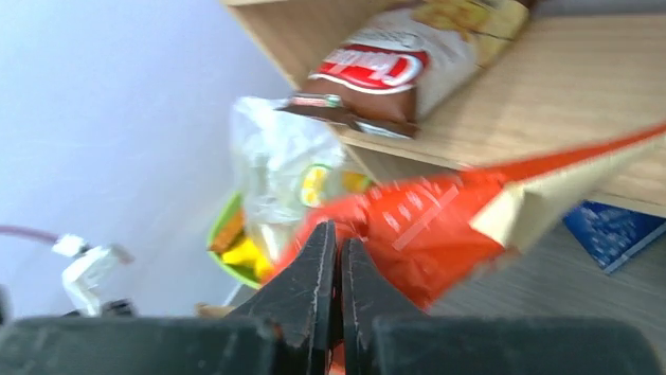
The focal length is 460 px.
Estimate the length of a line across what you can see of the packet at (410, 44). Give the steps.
Real span ≈ 11.3 cm
Edge pixels: (381, 13), (453, 90)
Span in the image = √((453 − 381)² + (90 − 13)²) = 105 px
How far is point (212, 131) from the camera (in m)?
0.807
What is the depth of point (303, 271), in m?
0.108
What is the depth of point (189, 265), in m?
0.842
